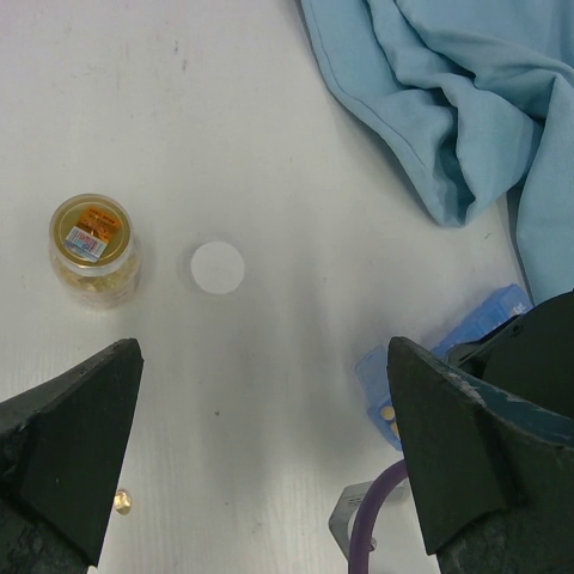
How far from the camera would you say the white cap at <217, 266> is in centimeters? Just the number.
34
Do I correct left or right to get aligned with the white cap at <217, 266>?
left
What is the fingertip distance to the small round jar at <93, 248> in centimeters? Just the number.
12
